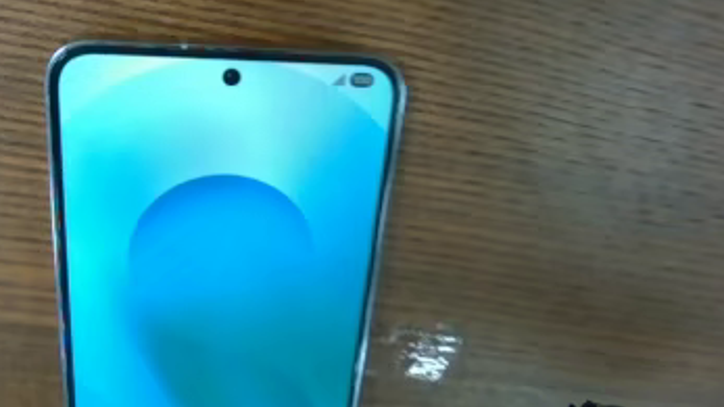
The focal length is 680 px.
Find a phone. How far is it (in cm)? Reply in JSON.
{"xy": [222, 145], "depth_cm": 13.8}
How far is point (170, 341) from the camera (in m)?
0.15
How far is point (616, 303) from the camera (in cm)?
18.1
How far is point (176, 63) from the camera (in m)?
0.13
